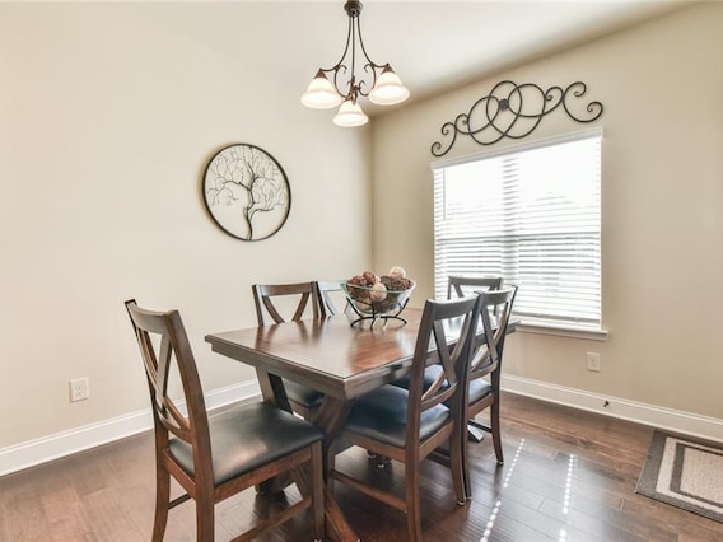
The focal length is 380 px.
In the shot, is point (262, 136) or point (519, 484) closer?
point (519, 484)

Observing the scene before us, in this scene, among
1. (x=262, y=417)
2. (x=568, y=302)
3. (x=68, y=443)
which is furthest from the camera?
(x=568, y=302)

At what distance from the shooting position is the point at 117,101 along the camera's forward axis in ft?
7.70

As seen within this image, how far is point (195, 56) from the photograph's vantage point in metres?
2.68

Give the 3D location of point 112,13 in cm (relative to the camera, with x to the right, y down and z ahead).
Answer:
(-152, -157, 230)

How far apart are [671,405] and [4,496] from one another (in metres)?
3.71

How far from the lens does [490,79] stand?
3.15m

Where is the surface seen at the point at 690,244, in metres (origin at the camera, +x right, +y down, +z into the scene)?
(2.02, -0.16, 2.32)

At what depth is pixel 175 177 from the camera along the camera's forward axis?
2611 millimetres

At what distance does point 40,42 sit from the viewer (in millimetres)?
2076

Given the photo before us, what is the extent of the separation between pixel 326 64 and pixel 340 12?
2.13 ft

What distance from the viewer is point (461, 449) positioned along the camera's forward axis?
1.67 m

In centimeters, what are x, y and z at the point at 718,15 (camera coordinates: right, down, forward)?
(209, -149, 221)

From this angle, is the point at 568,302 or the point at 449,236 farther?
the point at 449,236

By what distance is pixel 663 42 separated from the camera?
2387 mm

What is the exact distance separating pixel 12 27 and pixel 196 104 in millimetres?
977

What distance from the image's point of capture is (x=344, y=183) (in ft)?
12.4

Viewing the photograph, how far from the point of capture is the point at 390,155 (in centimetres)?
393

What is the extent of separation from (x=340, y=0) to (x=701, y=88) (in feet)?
7.29

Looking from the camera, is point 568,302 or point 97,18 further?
point 568,302

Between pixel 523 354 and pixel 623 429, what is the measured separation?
0.79m

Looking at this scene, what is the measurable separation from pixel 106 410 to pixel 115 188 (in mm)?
1366

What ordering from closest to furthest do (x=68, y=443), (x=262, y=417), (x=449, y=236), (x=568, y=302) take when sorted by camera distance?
(x=262, y=417) → (x=68, y=443) → (x=568, y=302) → (x=449, y=236)
